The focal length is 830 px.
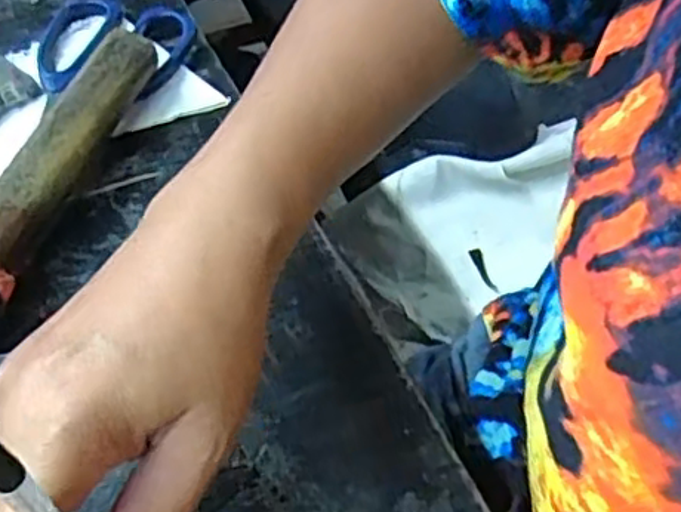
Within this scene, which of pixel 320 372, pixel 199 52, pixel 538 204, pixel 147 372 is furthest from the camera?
pixel 538 204

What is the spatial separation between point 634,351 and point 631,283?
0.017 meters

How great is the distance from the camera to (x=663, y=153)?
20.9 cm

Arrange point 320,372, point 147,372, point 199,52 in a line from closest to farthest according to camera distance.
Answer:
point 147,372 → point 320,372 → point 199,52

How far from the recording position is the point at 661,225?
208 millimetres

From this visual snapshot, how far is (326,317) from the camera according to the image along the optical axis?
36.4 centimetres

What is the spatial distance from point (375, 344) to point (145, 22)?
0.242 metres

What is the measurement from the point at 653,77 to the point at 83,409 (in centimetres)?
17.1

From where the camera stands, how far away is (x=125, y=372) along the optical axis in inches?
8.80

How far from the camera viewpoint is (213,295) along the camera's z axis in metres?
0.246

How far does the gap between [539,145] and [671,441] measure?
47.0 cm

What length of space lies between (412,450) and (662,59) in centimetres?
17.5

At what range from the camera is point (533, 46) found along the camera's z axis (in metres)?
0.346

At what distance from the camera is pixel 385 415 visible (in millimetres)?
338

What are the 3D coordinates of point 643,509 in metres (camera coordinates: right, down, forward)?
(0.083, 0.070, 0.247)

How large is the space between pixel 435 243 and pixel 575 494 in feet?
1.298

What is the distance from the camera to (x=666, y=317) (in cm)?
20.8

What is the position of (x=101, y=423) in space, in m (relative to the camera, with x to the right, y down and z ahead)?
(-0.064, 0.045, 0.217)

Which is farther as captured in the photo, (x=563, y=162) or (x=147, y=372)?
(x=563, y=162)

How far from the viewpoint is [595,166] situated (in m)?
0.232

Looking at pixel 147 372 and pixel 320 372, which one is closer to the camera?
pixel 147 372

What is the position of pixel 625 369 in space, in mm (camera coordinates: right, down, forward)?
(70, 28, 220)
